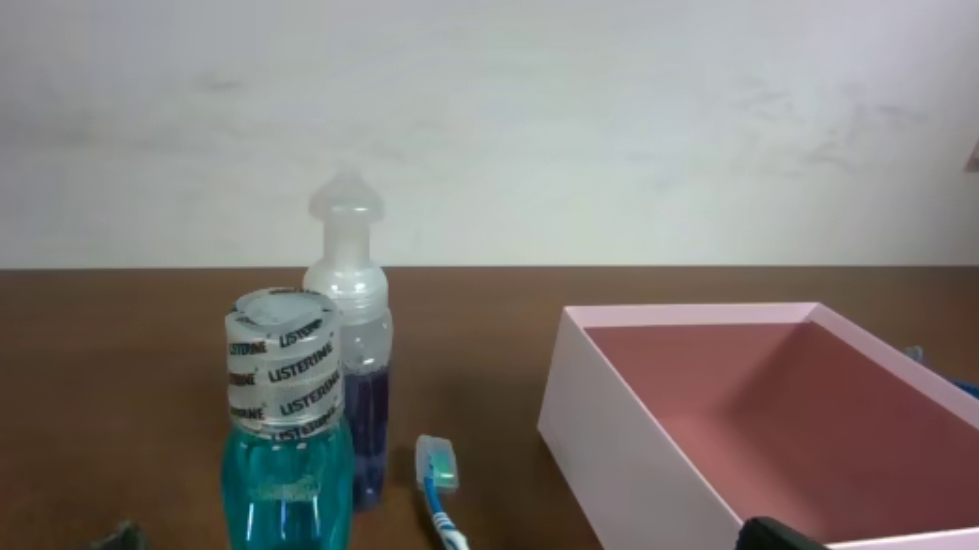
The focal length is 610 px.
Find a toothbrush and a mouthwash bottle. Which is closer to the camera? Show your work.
Toothbrush: pixel (434, 449), depth ≈ 36.7 cm
Mouthwash bottle: pixel (287, 458), depth ≈ 16.6 cm
Compare the depths: 16.6 < 36.7
Answer: mouthwash bottle
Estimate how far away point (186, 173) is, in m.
0.547
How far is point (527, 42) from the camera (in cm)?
55.8
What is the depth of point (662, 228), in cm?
68.9
